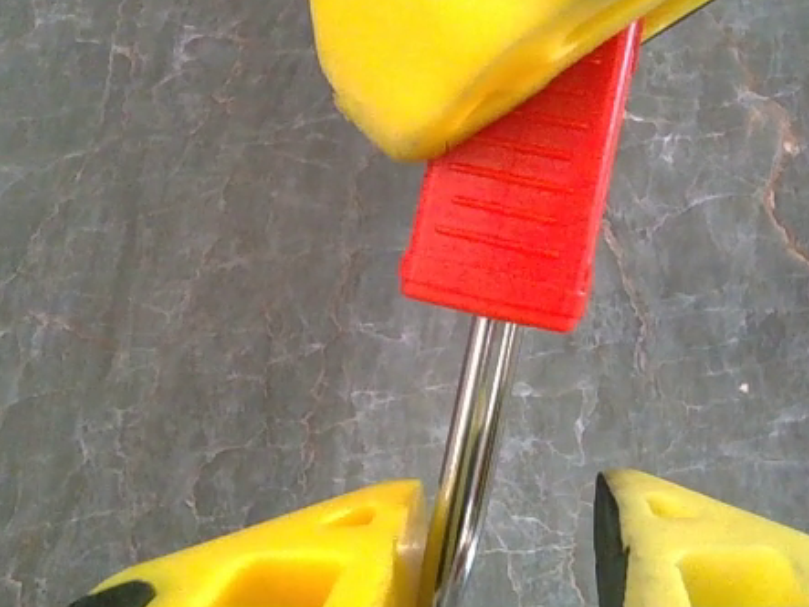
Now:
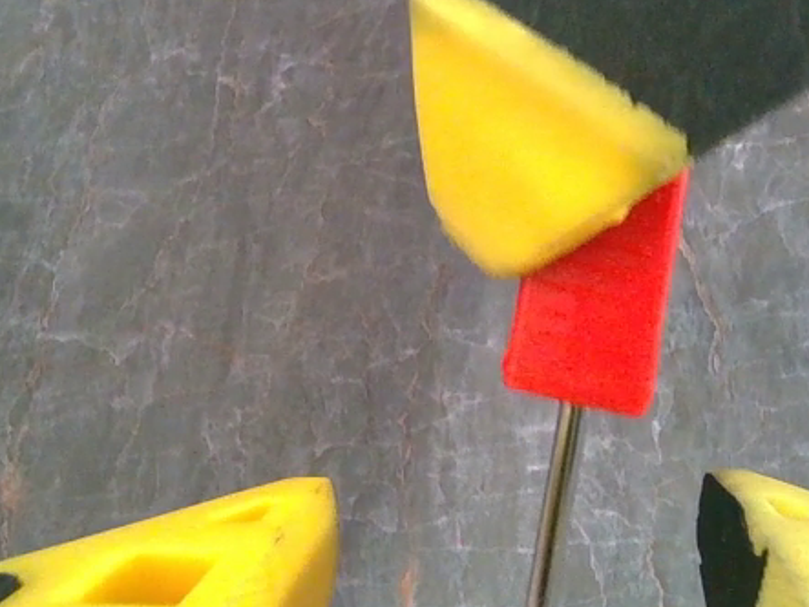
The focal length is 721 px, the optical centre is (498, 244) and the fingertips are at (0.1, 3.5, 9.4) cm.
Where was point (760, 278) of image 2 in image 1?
[688, 273]
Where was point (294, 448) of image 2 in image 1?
[183, 452]
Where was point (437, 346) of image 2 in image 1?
[347, 340]
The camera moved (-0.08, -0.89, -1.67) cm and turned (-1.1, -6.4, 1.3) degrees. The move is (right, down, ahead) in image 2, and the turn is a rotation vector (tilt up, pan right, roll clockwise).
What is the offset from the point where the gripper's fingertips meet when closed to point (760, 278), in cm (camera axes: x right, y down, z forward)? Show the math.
Match in image 1: (688, 273)
Lens distortion: small
Corrected for the turn = (688, 273) rotated by (1.1, 6.4, -1.3) degrees = (777, 255)
Disparity in y = 255 - 278 = -23 px
Pixels from centre = 255 - 244 = 11 px
Depth = (focal length * move down - pixels from centre * move ahead) / disparity = (721 * (-0.89) - 11 * (-1.67)) / (-23) = (-641.69 - (-18.37)) / (-23) = -623.32 / (-23) = 27.1 cm
Right of the camera = (x - centre x) * depth / focal length = (760 - 498) * 27.1 / 721 = 9.8 cm
Down from the camera = (y - centre y) * depth / focal length = (278 - 244) * 27.1 / 721 = 1.3 cm
Offset = (right, down, depth) - fingertips = (9.8, 1.3, 27.1) - (0.1, 3.5, 9.4) = (9.7, -2.2, 17.7) cm
If I closed now, would that point be between the fingertips? no
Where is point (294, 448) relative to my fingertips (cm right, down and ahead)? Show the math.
Match in image 1: (183, 452)
Lens distortion: small, but the point shifts too little to triangulate reliably
Estimated depth ~ 26.8 cm
Right of the camera = (x - centre x) * depth / focal length = (294 - 498) * 26.8 / 721 = -7.6 cm
Down from the camera = (y - centre y) * depth / focal length = (448 - 244) * 26.8 / 721 = 7.6 cm
Offset = (right, down, depth) - fingertips = (-7.6, 7.6, 26.8) - (0.1, 3.5, 9.4) = (-7.7, 4.1, 17.4) cm
If I closed now, would that point be between the fingertips? no
